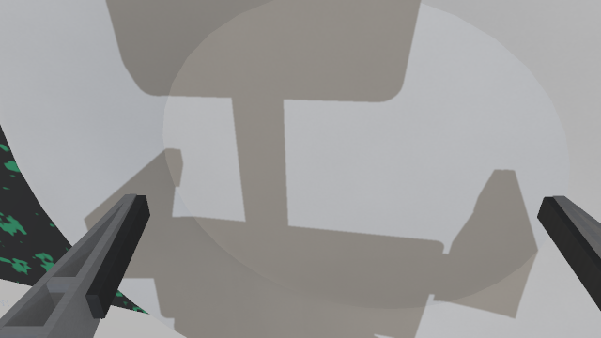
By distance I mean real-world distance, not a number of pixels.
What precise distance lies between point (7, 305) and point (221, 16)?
10.06 inches

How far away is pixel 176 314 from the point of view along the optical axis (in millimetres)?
198

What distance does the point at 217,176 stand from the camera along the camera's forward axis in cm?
15.8

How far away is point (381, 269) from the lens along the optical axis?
168mm

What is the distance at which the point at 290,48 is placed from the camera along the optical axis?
12.1cm

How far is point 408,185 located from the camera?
0.462 ft

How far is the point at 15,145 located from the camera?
14.9 cm

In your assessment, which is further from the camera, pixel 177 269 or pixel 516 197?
pixel 177 269

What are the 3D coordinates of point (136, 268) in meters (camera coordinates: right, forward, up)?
(-0.065, 0.186, -0.040)

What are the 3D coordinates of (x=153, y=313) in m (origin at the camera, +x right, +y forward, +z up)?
(-0.062, 0.198, -0.061)

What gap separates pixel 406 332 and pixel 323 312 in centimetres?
3.3

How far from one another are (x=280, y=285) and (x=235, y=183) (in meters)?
0.054

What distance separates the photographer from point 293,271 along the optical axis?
0.595 ft

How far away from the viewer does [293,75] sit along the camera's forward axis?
0.126m

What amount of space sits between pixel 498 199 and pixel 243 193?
0.081m

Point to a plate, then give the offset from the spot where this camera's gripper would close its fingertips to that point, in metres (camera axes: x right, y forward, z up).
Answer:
(318, 157), offset (-0.004, 0.034, 0.012)

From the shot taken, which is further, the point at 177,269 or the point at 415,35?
the point at 177,269

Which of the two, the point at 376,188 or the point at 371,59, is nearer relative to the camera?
the point at 371,59
